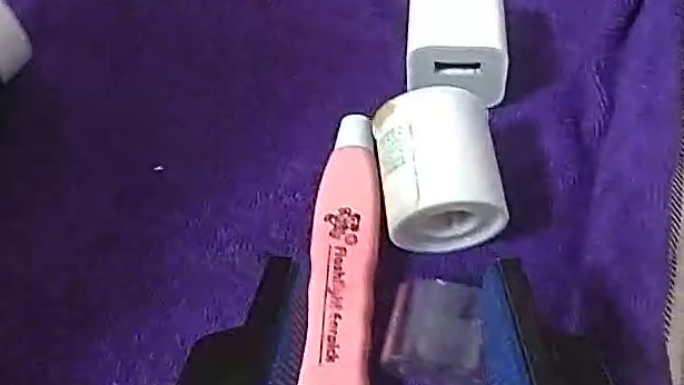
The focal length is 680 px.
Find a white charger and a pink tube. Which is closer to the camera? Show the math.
White charger: at (456, 38), depth ≈ 17.9 cm
Pink tube: at (337, 305), depth ≈ 15.1 cm
Comparison: 15.1 < 17.9
Closer to the camera: pink tube
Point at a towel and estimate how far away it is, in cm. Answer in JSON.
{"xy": [181, 16], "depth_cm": 22.5}
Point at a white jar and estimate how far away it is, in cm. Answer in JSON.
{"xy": [443, 171], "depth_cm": 15.3}
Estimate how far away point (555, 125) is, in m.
0.191
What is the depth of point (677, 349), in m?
0.155
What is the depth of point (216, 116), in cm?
19.9
